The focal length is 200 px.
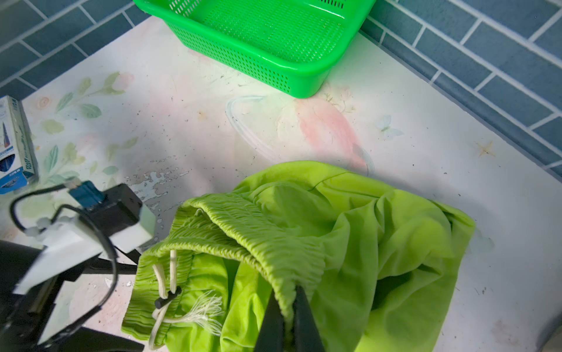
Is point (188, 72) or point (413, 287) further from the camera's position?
point (188, 72)

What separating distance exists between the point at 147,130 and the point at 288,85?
0.261 meters

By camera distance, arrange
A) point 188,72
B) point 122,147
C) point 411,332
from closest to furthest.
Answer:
point 411,332, point 122,147, point 188,72

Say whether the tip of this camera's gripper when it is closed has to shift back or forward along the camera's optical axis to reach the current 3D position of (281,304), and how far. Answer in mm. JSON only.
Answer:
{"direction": "back", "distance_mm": 19}

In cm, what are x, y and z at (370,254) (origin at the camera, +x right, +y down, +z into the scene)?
(8.5, 6.7, 19.8)

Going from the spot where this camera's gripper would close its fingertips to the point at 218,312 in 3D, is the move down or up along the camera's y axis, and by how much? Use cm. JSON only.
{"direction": "down", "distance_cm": 9.0}

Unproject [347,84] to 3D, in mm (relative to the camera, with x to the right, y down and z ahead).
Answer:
(112, -164, 357)

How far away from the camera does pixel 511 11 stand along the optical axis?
24.3 centimetres

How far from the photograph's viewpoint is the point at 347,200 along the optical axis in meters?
0.266

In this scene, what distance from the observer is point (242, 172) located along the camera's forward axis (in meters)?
0.319

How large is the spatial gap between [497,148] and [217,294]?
452 mm

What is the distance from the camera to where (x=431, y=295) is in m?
0.226

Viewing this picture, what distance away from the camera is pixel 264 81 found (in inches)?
13.88

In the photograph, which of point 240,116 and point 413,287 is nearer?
point 413,287

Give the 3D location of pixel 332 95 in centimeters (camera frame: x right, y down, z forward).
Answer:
(8.5, -14.5, 35.2)

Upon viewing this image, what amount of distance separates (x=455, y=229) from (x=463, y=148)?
0.139 m

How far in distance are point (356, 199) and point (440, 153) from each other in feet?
0.553

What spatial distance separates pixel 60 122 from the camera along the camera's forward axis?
373 millimetres

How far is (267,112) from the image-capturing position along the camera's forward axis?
350mm

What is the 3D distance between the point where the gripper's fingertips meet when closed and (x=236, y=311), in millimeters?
151

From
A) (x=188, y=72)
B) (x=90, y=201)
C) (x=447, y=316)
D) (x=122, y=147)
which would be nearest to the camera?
(x=90, y=201)

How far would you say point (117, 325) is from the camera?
10.52 inches

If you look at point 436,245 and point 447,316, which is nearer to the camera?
point 436,245

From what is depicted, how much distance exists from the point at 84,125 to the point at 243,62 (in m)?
0.319

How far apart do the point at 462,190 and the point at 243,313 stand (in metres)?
0.340

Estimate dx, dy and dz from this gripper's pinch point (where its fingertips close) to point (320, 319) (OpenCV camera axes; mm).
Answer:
(27, 45, 54)

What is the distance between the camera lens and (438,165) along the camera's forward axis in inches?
12.04
